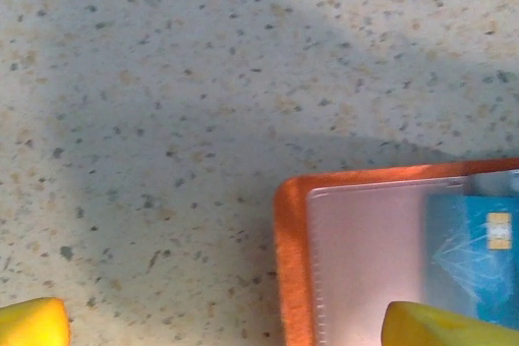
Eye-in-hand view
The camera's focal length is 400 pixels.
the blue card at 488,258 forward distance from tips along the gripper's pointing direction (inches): 1.1
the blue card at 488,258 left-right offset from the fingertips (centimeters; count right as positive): +7.9
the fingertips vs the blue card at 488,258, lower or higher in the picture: lower
